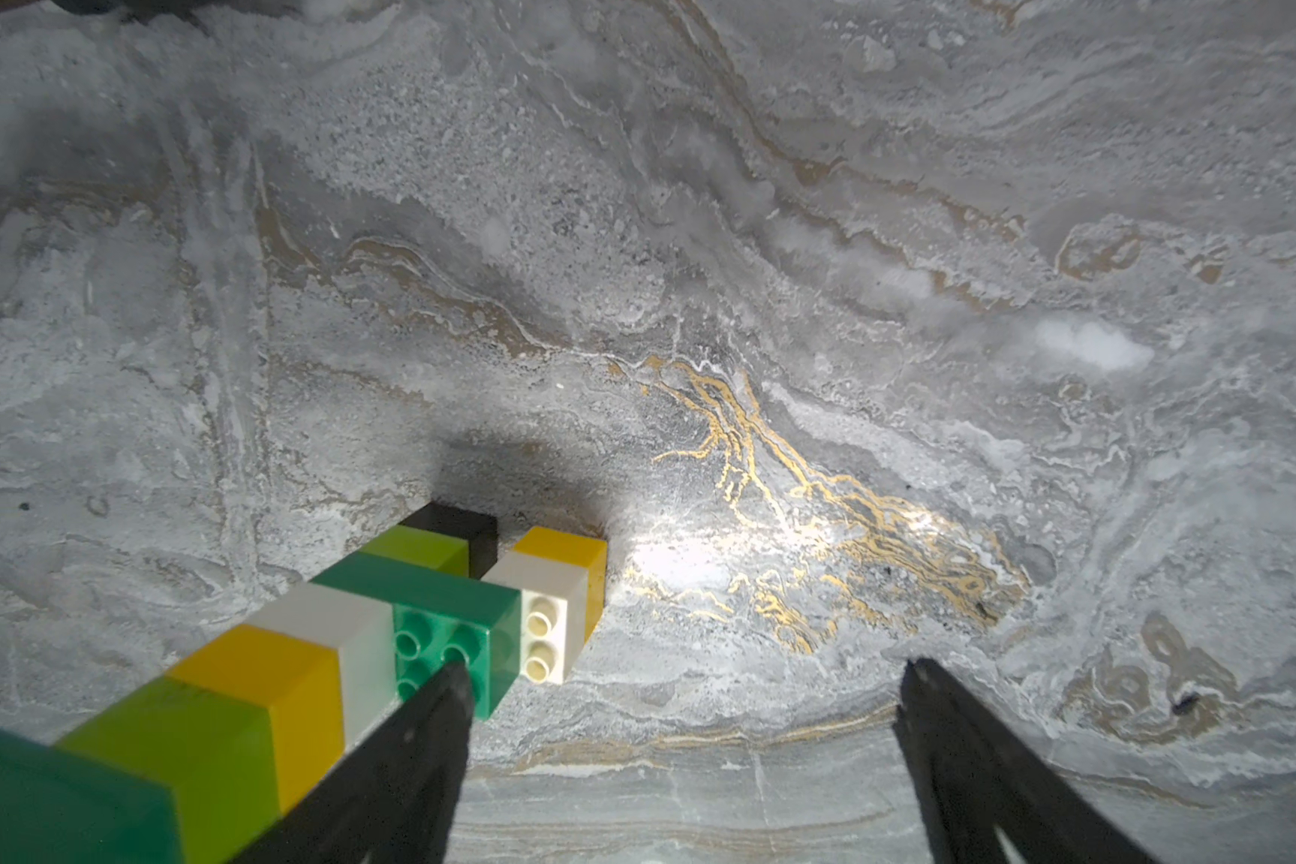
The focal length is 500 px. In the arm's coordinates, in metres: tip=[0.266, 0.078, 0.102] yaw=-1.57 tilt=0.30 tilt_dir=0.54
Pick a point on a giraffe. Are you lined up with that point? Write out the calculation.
Giraffe: pixel (306, 664)
Where the gripper would land: (736, 492)
Error right in the image ≈ -0.109 m
Error up in the image ≈ -0.024 m
Image right, in the arm's axes = (cos(yaw), sin(yaw)) = (cos(-1.57), sin(-1.57)) = (0.001, -1.000)
Image up, in the arm's axes = (-sin(yaw), cos(yaw)) = (1.000, 0.001)
Move = error right × image right + error up × image up = -0.109 × (0.001, -1.000) + (-0.024) × (1.000, 0.001) = (-0.024, 0.109) m
New position = tip + move = (0.266, 0.078) + (-0.024, 0.109) = (0.242, 0.187) m
Length of the move = √((-0.024)² + 0.109²) = 0.112 m
Lined up (within 0.02 m)? 0.112 ≥ 0.02, so no
